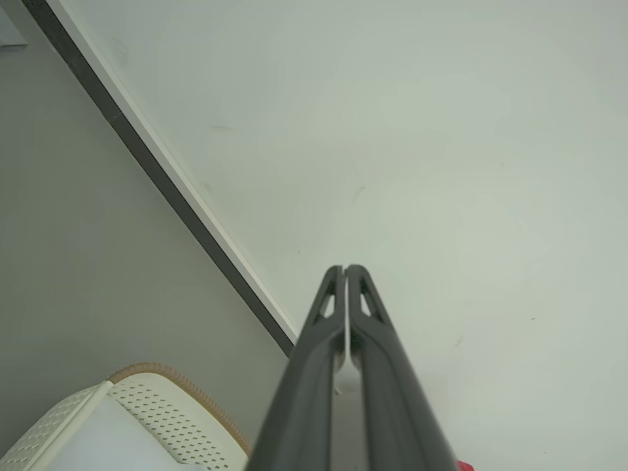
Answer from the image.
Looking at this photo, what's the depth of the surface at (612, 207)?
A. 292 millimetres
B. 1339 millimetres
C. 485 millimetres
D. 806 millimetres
C

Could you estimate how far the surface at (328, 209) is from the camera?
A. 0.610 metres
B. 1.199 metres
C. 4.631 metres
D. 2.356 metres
A

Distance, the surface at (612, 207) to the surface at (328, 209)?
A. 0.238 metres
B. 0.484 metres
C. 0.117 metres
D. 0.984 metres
B

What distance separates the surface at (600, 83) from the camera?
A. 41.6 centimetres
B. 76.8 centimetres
A

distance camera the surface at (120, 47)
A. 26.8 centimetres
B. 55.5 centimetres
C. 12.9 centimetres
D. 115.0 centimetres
B

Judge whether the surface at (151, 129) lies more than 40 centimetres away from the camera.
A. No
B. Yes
B

